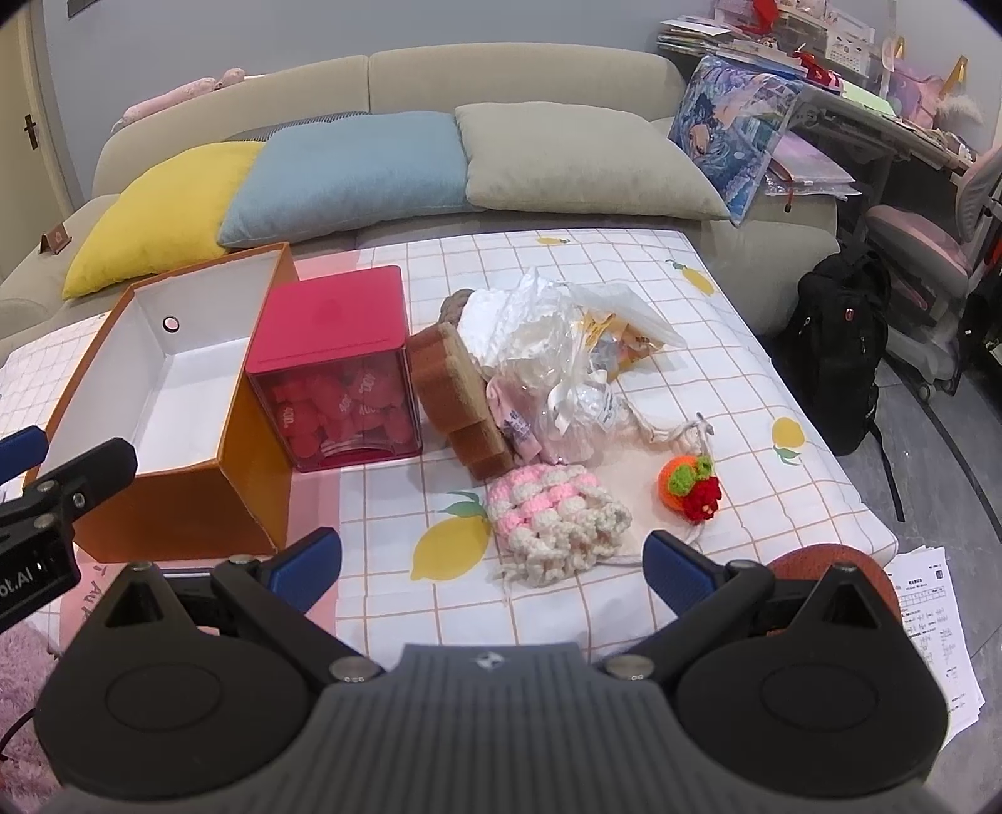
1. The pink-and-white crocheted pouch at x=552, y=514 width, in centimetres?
9.0 centimetres
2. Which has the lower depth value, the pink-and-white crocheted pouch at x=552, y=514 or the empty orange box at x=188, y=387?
the pink-and-white crocheted pouch
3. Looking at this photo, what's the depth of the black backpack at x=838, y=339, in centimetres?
72.5 centimetres
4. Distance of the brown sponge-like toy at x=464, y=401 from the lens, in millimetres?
299 millimetres
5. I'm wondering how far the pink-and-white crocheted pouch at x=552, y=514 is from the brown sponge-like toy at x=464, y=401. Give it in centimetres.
9.4 centimetres
